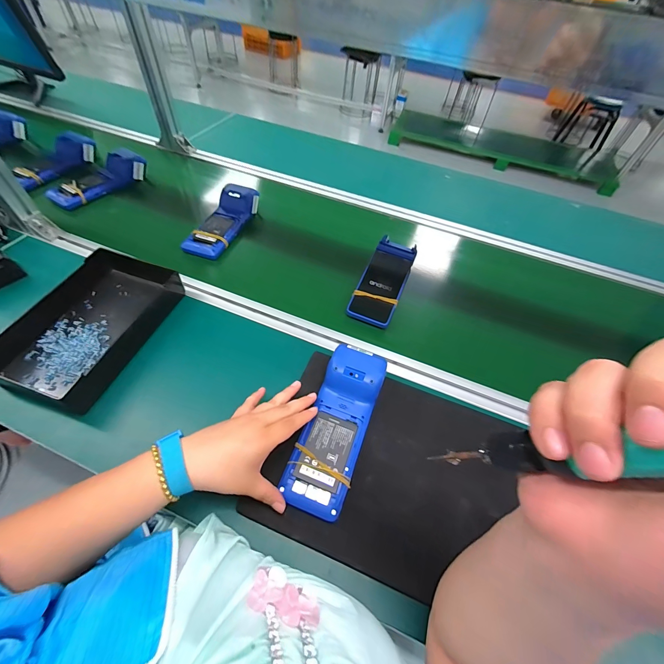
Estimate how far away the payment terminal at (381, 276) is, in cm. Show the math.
Endpoints: (396, 243), (364, 323)
Actual size: about 17.0 cm
Size in the image = sqrt((396 - 364)^2 + (323 - 243)^2) = 86 px
Focal length: about 310 px
Distance = focal length * actual size / size in the image = 310 * 17.0 / 86 = 61.3 cm
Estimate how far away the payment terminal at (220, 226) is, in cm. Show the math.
Endpoints: (250, 188), (198, 256)
Actual size: about 19.0 cm
Size in the image = sqrt((250 - 198)^2 + (256 - 188)^2) = 86 px
Distance = focal length * actual size / size in the image = 310 * 19.0 / 86 = 68.5 cm
